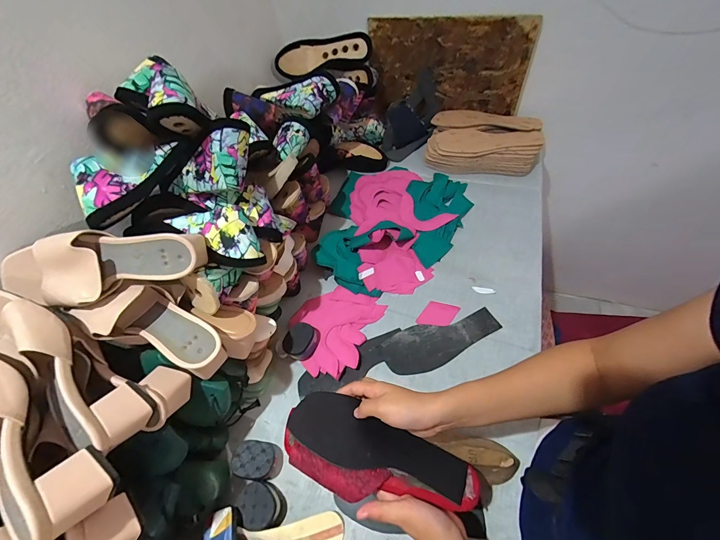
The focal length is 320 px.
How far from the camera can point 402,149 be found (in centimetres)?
86.0

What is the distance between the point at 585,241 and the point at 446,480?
1.131 metres

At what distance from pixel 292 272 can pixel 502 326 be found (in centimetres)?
39.0

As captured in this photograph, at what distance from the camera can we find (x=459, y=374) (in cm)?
53.8

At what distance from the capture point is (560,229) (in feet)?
3.772

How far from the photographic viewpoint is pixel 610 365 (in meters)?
0.333

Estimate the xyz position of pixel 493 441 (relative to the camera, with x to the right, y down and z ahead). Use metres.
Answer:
(0.195, 0.251, 0.473)

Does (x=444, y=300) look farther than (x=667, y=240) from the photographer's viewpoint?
No

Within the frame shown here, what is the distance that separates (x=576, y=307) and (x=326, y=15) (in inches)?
54.74

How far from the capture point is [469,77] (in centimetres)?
79.4

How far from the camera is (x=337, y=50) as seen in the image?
777mm

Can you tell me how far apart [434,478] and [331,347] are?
0.274 metres

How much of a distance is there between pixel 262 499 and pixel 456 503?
27.8cm

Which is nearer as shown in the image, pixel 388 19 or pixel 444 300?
pixel 444 300

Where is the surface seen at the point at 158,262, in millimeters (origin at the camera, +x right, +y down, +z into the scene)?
(-251, -9, 404)

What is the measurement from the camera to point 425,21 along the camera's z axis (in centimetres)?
73.0

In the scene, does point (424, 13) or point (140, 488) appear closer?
point (140, 488)

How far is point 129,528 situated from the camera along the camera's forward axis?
1.058 feet

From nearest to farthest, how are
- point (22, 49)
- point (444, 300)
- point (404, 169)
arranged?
point (22, 49) < point (444, 300) < point (404, 169)

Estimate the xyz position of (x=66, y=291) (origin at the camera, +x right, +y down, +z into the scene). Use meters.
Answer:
(-0.352, 0.026, 0.388)

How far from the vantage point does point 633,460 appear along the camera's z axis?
265 mm

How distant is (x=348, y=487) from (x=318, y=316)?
0.320 meters

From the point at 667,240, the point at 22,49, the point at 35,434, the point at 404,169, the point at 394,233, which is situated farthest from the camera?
the point at 667,240
